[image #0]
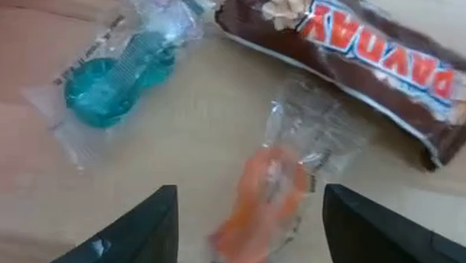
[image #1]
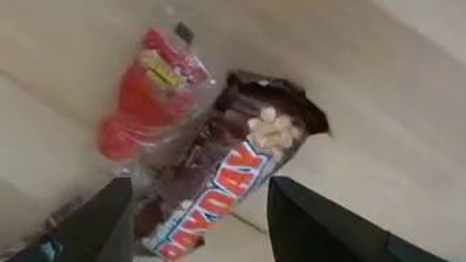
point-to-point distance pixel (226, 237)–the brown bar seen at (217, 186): 0.054 meters
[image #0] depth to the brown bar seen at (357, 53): 0.126 meters
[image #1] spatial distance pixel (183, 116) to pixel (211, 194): 0.029 meters
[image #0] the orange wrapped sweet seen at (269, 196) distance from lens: 0.146 meters
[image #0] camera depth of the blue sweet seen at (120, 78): 0.138 meters
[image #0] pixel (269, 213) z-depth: 0.145 meters
